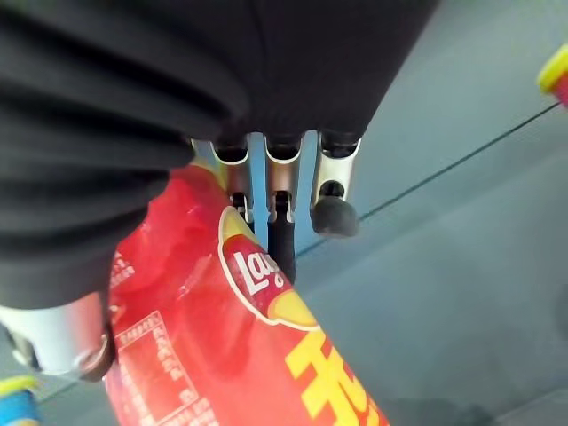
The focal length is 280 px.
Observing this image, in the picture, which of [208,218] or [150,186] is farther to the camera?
[208,218]

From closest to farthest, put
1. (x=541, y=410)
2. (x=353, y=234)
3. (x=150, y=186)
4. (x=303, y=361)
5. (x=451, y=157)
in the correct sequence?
(x=150, y=186) → (x=303, y=361) → (x=353, y=234) → (x=541, y=410) → (x=451, y=157)

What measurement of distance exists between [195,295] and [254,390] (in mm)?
33

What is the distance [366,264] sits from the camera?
29.8 centimetres

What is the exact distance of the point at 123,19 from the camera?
4.0 centimetres

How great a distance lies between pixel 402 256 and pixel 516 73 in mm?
219

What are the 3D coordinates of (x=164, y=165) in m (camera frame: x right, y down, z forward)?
(-0.023, -0.014, 0.062)

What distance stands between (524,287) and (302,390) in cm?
28.2

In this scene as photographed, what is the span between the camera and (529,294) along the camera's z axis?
254 millimetres

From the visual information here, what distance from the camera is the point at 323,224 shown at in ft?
0.36

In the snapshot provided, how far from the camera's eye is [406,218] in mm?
293

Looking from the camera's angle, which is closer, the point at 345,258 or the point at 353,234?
the point at 353,234

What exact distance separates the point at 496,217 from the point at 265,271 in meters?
0.28

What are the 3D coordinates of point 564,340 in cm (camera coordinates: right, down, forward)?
(25.7, 9.9, 24.1)

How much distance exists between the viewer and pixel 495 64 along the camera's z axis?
0.948ft

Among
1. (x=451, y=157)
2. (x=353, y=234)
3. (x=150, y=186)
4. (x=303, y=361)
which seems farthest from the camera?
(x=451, y=157)

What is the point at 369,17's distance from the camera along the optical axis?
50 mm

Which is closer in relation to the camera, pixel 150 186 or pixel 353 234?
pixel 150 186

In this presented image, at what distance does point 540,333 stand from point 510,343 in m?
0.03

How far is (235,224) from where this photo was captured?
0.350 feet

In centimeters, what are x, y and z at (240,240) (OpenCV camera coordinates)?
(-1.1, 0.5, 10.2)

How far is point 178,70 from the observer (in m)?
0.05

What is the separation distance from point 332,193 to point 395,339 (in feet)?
0.73
